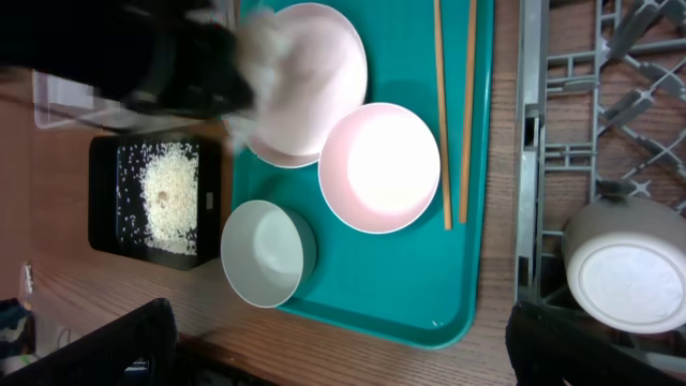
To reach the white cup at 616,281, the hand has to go right.
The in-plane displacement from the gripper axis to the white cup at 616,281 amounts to 14.9 cm to the right and 5.0 cm down.
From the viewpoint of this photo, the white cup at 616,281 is 18.6 cm away.
